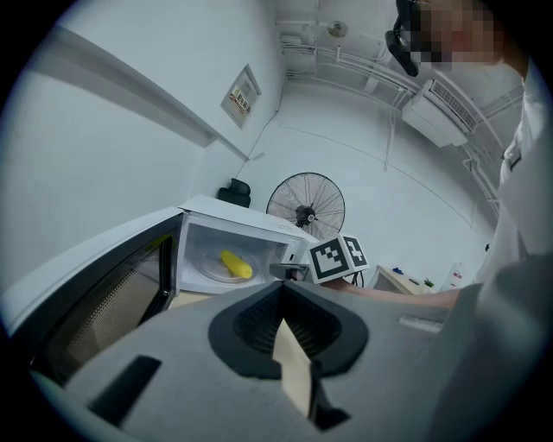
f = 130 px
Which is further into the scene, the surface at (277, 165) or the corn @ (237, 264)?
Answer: the surface at (277, 165)
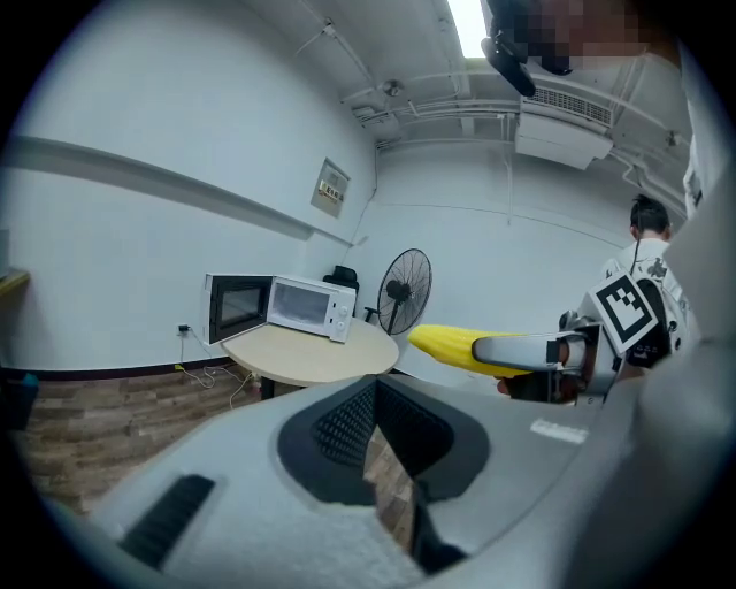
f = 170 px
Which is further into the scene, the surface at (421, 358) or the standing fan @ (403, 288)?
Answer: the surface at (421, 358)
